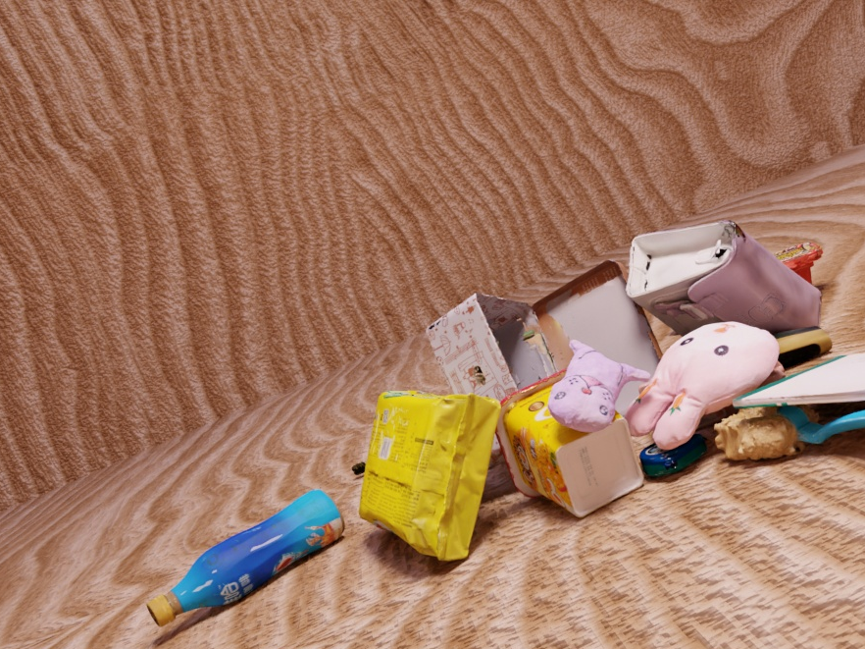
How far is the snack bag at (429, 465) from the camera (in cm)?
91.9
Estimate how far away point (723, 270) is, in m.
0.979
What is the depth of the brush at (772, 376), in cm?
91.5
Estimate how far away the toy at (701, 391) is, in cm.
85.2
